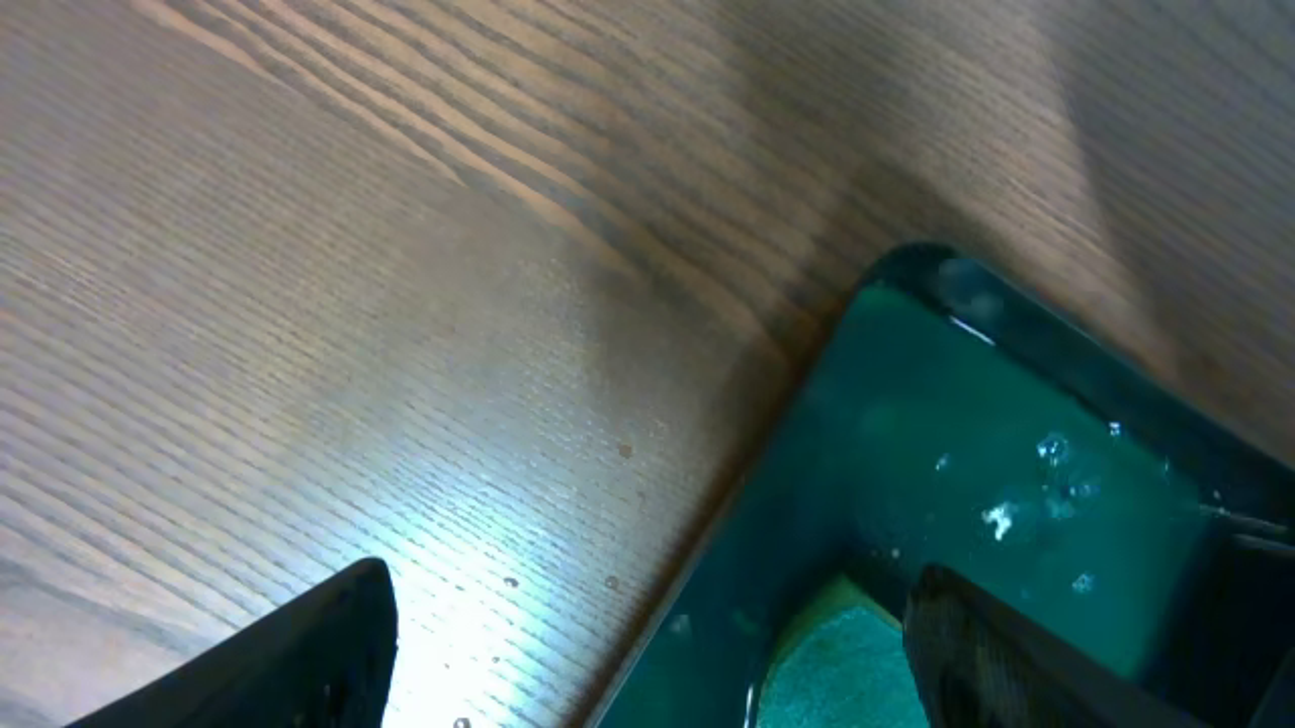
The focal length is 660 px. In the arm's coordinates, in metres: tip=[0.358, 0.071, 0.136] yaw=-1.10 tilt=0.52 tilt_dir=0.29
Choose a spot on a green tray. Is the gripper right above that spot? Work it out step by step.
Green tray: at (1012, 466)
Where the gripper would land: (608, 479)
Gap right in the image ≈ 0.155 m
Gap up in the image ≈ 0.005 m
Image right, in the arm's axes = (cos(yaw), sin(yaw)) = (cos(-1.10), sin(-1.10)) = (0.454, -0.891)
Image up, in the arm's axes = (-sin(yaw), cos(yaw)) = (0.891, 0.454)
Move = gap right * image right + gap up * image up = 0.155 * (0.454, -0.891) + 0.005 * (0.891, 0.454) = (0.075, -0.136) m
New position = tip + move = (0.358, 0.071) + (0.075, -0.136) = (0.433, -0.065) m
Distance to move = sqrt(0.075^2 + (-0.136)^2) = 0.155 m
Lined up (within 0.02 m)? 0.155 >= 0.02, so no
